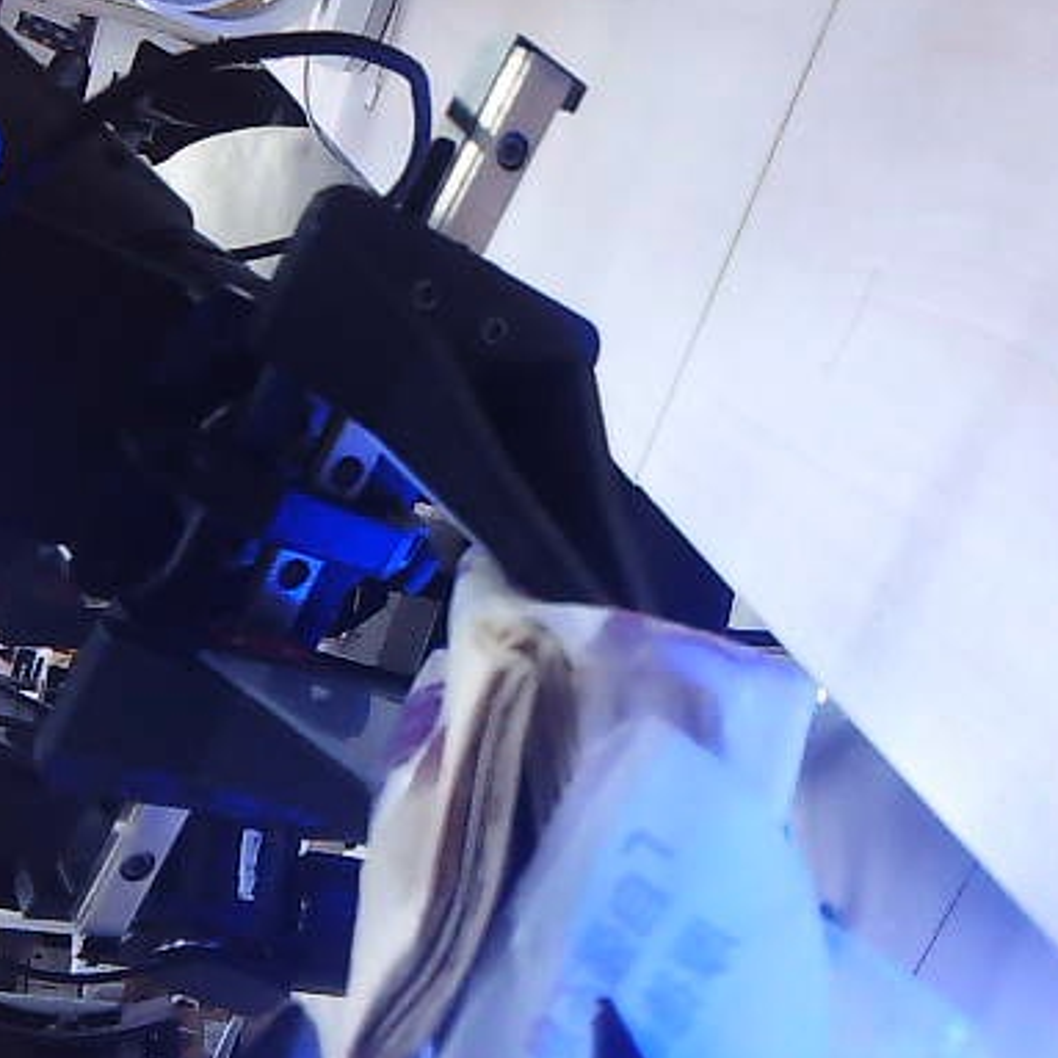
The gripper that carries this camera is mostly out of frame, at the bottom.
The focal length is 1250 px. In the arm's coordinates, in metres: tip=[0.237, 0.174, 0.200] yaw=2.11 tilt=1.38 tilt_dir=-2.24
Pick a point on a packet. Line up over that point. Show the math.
Packet: pixel (703, 924)
Where the gripper would land: (576, 1042)
Offset right in the image ≈ 0.003 m
Offset up in the image ≈ 0.010 m
Image right, in the arm's axes = (cos(yaw), sin(yaw)) = (cos(2.11), sin(2.11)) = (-0.513, 0.858)
Image up, in the arm's axes = (-sin(yaw), cos(yaw)) = (-0.858, -0.513)
Move = offset right * image right + offset up * image up = 0.003 * (-0.513, 0.858) + 0.010 * (-0.858, -0.513) = (-0.010, -0.003) m
Goal = tip + move = (0.237, 0.174) + (-0.010, -0.003) = (0.227, 0.171) m
Length of the move = sqrt((-0.010)^2 + (-0.003)^2) = 0.010 m
Lined up to begin with (within 0.02 m)? 0.010 < 0.02, so yes
